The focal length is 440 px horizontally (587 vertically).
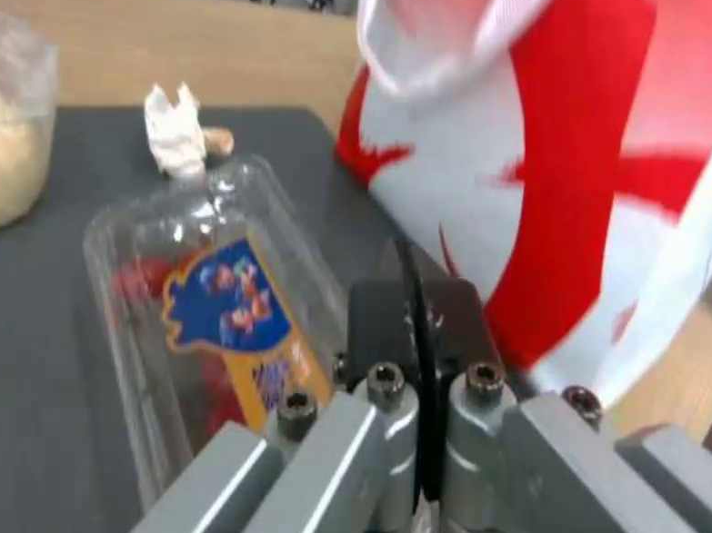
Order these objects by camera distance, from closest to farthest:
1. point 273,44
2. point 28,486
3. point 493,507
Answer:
point 493,507, point 28,486, point 273,44

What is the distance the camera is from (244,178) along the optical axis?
36.6 cm

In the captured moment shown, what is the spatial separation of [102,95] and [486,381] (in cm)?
40.7

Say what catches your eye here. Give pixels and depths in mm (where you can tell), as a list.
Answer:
- crumpled tissue (173, 129): 315 mm
- clear hinged tray (201, 305)

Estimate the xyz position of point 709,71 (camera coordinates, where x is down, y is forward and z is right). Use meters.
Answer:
(-0.066, 0.196, 0.160)

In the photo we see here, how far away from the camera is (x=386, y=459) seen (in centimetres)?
9.1

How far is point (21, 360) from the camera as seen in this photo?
8.42 inches

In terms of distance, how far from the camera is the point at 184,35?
513mm

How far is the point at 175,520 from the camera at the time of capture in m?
0.068

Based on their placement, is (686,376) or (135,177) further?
(686,376)

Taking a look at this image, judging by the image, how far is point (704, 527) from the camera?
0.222ft

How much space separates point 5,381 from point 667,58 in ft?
1.065

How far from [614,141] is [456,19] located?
10.1 centimetres

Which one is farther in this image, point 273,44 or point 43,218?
point 273,44

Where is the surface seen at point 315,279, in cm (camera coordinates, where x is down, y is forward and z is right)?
(0.7, 31.6, -2.9)

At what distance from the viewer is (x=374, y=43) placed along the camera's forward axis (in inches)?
10.96

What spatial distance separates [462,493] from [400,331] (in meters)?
0.031

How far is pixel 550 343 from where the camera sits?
0.284m
